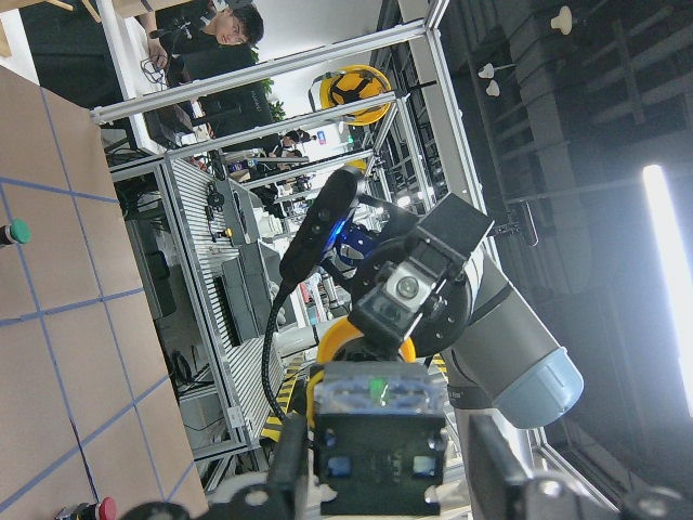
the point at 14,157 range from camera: 0.89 meters
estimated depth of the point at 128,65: 2.23 meters
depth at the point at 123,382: 1.05 meters
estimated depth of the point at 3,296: 0.76 meters
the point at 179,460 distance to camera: 1.21 meters
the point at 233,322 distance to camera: 2.01 meters
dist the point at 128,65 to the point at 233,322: 1.24 meters
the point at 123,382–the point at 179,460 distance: 0.28 meters
